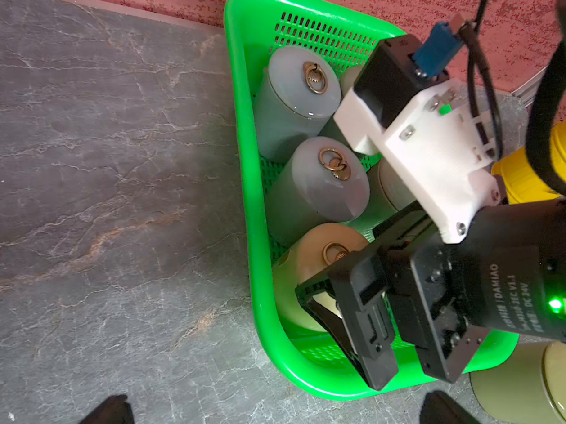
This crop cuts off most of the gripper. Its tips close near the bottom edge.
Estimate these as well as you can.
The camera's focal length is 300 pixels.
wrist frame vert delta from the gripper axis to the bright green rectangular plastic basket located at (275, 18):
13.9cm up
